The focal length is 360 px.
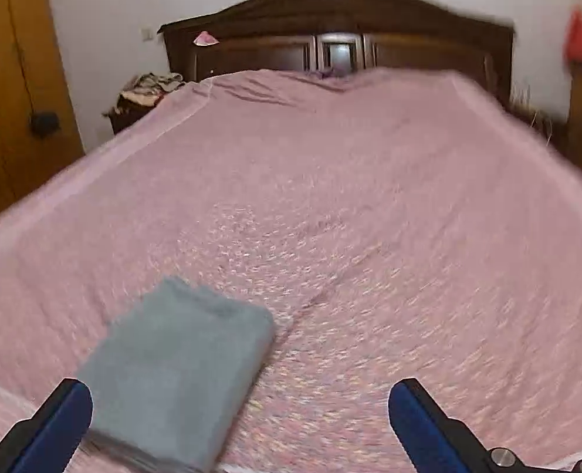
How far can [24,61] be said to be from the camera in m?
1.73

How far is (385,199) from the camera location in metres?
0.58

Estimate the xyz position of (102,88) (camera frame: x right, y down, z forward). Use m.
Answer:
(-1.347, -1.149, 2.245)

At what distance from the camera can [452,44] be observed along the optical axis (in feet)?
5.68

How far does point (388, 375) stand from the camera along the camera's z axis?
292 mm

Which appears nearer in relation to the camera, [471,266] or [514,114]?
[471,266]

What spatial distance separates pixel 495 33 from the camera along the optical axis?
163.4 centimetres

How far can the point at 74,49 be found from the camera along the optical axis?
209.9cm

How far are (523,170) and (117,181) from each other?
96.2cm

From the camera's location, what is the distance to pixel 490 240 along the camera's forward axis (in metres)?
0.46

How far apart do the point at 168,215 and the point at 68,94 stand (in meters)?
2.47

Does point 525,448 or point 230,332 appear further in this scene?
point 230,332

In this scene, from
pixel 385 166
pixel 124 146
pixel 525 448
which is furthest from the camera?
pixel 124 146

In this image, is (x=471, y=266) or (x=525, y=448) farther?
(x=471, y=266)

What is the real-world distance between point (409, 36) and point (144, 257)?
200.4 centimetres

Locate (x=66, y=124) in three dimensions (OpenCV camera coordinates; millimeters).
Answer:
(-1625, -892, 2197)

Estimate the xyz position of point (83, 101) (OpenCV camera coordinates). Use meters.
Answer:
(-1.550, -1.104, 2.296)

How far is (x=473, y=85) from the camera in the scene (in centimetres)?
162.5

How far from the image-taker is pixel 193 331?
0.33 metres

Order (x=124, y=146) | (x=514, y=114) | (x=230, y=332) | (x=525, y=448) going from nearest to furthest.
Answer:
(x=525, y=448) < (x=230, y=332) < (x=124, y=146) < (x=514, y=114)

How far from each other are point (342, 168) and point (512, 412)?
0.56 m

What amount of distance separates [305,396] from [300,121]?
0.93 meters

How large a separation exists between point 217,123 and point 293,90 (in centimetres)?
58.3
